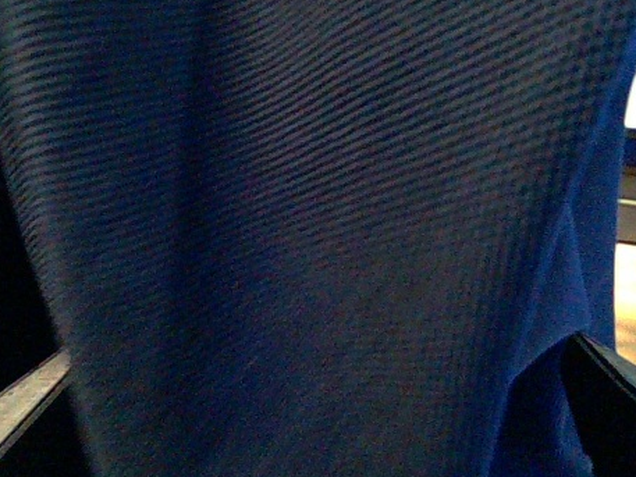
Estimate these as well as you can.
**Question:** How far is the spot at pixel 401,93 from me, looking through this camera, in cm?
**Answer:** 6

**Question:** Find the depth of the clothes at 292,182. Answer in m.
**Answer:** 0.07

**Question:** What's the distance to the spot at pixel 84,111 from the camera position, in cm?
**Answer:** 6

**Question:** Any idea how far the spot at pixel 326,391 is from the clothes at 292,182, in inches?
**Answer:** 1

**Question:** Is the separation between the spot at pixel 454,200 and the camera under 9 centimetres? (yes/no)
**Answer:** yes

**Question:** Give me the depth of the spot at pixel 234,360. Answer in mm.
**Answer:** 73

